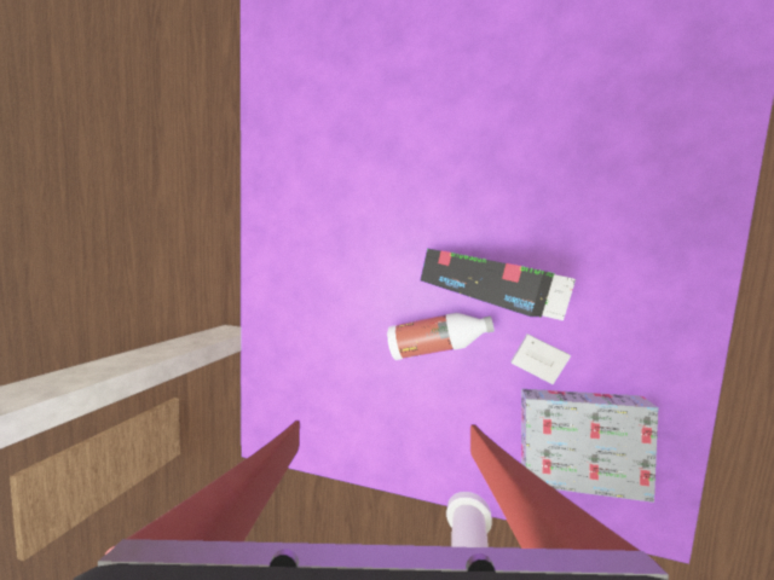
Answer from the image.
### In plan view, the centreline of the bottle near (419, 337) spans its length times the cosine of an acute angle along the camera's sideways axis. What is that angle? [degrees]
15°.

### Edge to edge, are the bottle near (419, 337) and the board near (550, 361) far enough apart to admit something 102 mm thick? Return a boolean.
False

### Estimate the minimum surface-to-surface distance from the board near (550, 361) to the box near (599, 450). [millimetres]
16 mm.

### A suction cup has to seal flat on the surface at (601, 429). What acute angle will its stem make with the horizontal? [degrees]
90°.

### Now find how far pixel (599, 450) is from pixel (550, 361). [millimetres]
161 mm.

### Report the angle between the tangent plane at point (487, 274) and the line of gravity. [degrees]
51°.

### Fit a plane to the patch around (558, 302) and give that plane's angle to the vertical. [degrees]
90°.

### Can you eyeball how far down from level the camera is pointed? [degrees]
75°.

